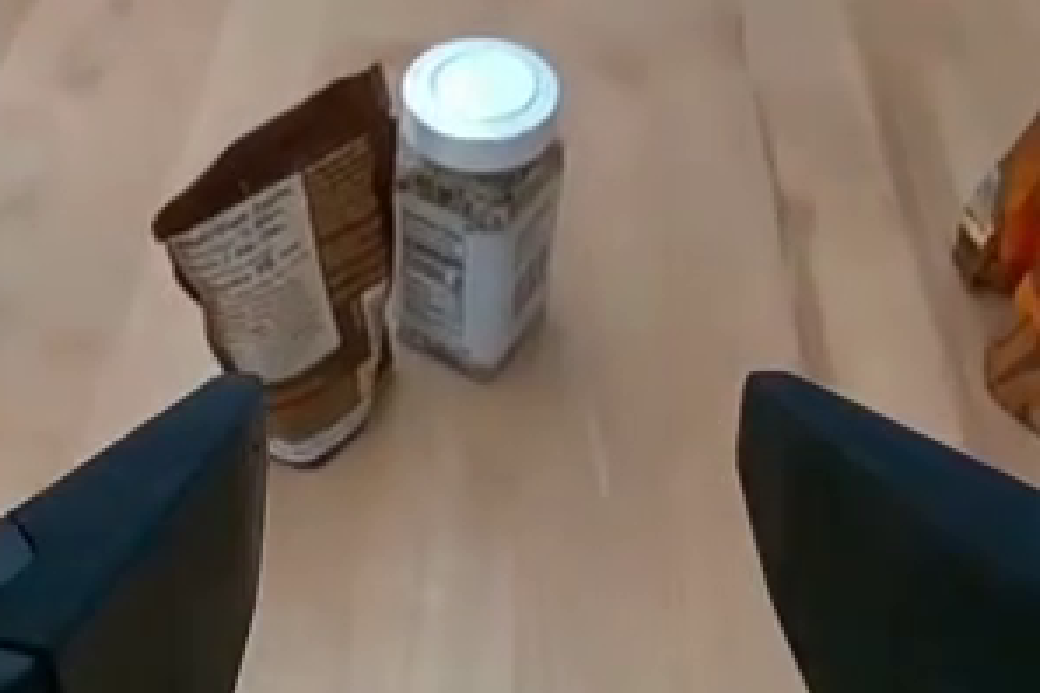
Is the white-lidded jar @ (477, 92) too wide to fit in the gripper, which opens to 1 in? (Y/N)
Y.
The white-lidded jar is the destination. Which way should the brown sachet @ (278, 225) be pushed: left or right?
Right.
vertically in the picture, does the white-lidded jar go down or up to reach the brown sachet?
Down.
